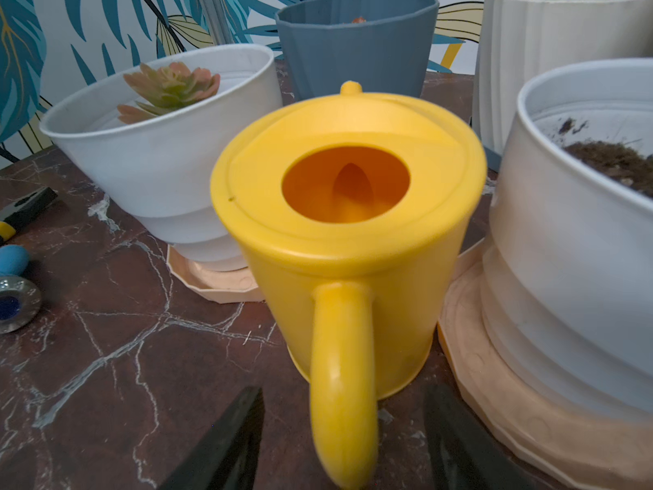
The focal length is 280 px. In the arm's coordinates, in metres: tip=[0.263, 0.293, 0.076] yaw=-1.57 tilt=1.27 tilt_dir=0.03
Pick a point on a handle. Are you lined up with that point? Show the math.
Handle: at (340, 381)
Where the gripper would land if lowered straight down: (343, 398)
Error right in the picture ≈ 0.003 m
Error up in the picture ≈ -0.010 m, after correcting for the viewing angle (in raw pixels, the point is above the landing spot)
Picture right, in the arm's axes = (cos(yaw), sin(yaw)) = (cos(-1.57), sin(-1.57)) = (0.001, -1.000)
Picture up, in the arm's axes = (-sin(yaw), cos(yaw)) = (1.000, 0.001)
Move = error right * picture right + error up * picture up = 0.003 * (0.001, -1.000) + (-0.010) * (1.000, 0.001) = (-0.010, -0.003) m
Target = tip + move = (0.263, 0.293) + (-0.010, -0.003) = (0.253, 0.290) m
Length of the move = sqrt((-0.010)^2 + (-0.003)^2) = 0.010 m
Lined up (within 0.02 m)? 0.010 < 0.02, so yes
